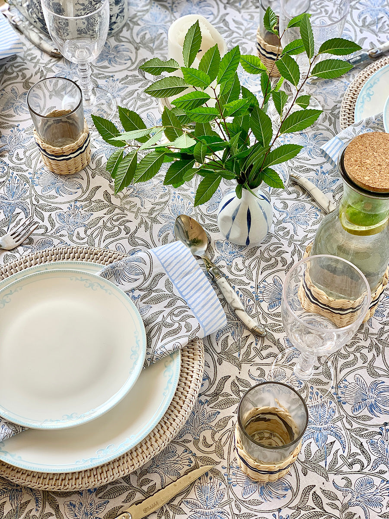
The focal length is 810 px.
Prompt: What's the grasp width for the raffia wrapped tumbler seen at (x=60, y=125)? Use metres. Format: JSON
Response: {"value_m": 0.072}

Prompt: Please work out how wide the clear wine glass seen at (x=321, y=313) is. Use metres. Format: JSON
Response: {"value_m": 0.097}

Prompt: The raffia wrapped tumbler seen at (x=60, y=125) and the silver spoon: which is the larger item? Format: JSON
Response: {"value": "silver spoon"}

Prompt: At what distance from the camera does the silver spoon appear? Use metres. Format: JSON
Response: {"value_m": 1.096}

